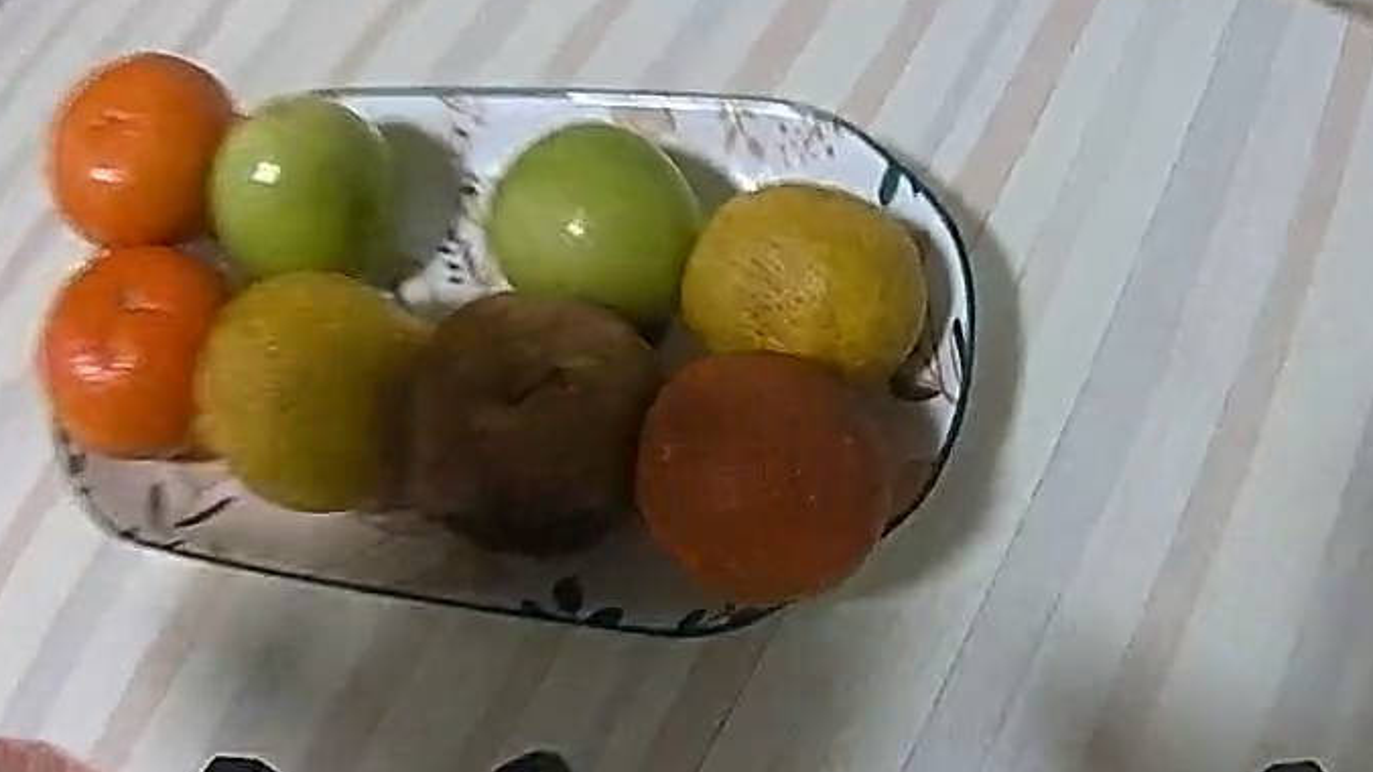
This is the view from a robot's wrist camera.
the brown fruit at [762, 474]_width (metres):
0.05
the patterned oval plate at [458, 145] range from camera (metres):
0.38
the brown fruit at [762, 474] distance from lens (metres):
0.26
